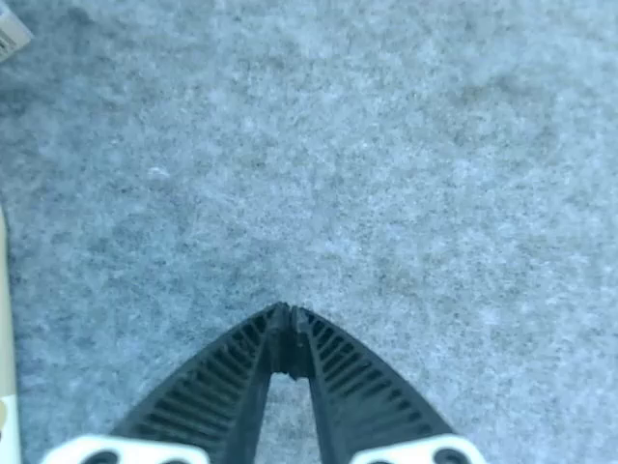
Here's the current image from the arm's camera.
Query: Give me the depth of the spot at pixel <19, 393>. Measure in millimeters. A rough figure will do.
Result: 130 millimeters.
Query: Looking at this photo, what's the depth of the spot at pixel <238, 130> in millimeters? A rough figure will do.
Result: 144 millimeters.
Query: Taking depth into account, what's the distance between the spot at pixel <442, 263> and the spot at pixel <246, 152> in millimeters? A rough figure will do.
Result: 73 millimeters.
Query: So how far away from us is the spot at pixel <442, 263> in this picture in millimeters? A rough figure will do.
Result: 139 millimeters.
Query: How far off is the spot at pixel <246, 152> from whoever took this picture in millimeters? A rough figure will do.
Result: 143 millimeters.
